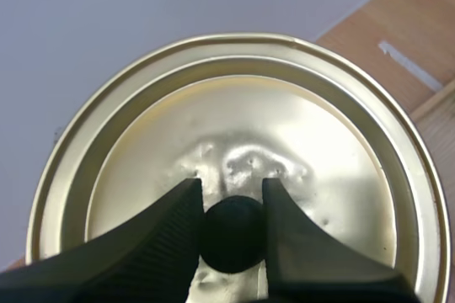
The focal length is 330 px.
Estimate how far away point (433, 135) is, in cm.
32.4
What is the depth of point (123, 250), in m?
0.07
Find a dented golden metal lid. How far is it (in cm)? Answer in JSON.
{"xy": [231, 110], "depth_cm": 16.1}
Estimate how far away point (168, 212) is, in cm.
9.3
